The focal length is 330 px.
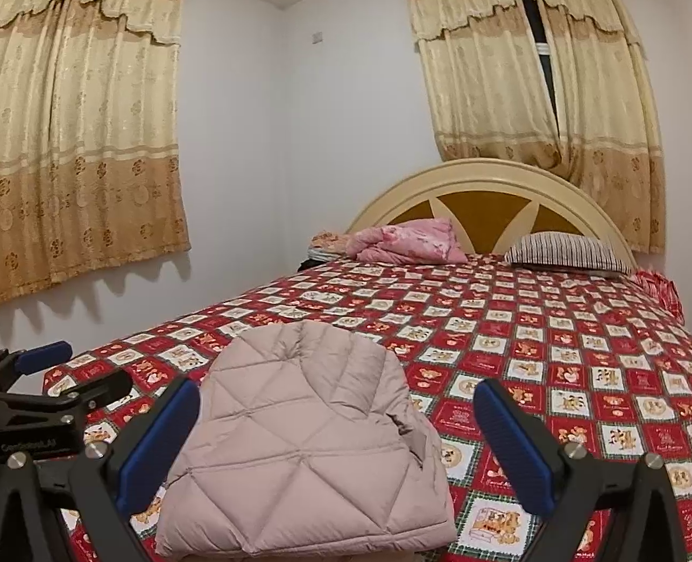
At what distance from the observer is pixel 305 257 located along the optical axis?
2251 millimetres

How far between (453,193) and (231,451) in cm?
171.3

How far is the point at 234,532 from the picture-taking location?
0.164 metres

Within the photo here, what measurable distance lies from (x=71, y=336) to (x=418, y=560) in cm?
153.6

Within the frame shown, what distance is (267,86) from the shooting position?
6.393 feet

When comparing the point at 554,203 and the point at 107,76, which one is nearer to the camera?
the point at 107,76

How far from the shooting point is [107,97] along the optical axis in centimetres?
103.2

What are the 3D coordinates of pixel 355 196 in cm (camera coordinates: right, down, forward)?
(6.0, -52.6, 199.7)

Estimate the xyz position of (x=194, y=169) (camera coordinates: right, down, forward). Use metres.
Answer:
(-0.815, -0.609, 1.575)

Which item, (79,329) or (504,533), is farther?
(79,329)

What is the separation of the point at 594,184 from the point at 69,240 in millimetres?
2497

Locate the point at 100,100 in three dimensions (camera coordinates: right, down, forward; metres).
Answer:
(-1.110, -0.833, 1.018)

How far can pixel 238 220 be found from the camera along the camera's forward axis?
1885 mm

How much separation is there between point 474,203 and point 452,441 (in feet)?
4.943

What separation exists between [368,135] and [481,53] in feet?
2.876

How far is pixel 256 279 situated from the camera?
2.041m

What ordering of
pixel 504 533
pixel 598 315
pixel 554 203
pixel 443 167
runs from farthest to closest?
pixel 443 167, pixel 554 203, pixel 598 315, pixel 504 533

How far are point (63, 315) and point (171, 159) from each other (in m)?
0.912

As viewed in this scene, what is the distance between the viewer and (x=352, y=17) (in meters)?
1.715

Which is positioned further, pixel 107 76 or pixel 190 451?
pixel 107 76

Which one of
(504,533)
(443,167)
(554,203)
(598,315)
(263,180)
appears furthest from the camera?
(263,180)

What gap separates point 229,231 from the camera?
1833mm

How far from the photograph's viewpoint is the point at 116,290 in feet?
4.145
